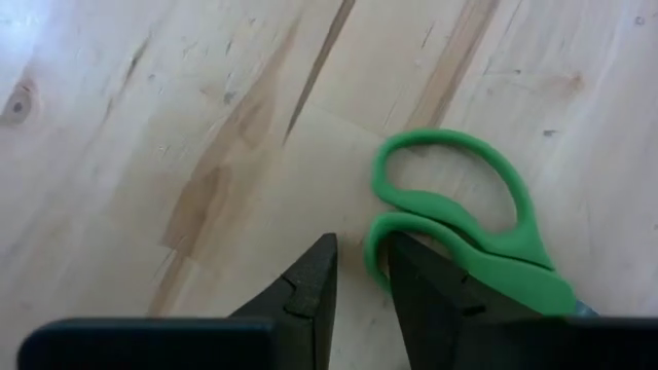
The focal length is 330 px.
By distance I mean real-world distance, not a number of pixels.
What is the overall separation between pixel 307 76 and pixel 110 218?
0.263 feet

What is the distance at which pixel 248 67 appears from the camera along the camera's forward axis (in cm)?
10.9

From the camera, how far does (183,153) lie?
0.109 m

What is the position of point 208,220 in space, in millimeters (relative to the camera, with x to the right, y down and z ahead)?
(-41, 11, 109)

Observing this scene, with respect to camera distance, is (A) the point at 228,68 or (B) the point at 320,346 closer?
(B) the point at 320,346

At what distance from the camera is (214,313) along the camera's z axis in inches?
4.32

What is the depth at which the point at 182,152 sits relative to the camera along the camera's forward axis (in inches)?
4.30

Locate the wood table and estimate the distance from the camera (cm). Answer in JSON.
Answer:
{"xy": [154, 134], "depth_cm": 10.9}

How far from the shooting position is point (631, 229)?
0.111 meters

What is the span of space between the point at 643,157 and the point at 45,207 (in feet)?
0.655

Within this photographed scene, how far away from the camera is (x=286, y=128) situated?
4.31 inches

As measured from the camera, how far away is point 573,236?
111mm

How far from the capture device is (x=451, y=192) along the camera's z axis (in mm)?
110

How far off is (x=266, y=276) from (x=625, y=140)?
0.420 ft

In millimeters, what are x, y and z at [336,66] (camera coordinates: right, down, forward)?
(2, -40, 109)

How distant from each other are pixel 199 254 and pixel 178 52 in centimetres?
6.7

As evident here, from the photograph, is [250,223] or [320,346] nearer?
[320,346]

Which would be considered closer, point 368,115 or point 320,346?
point 320,346
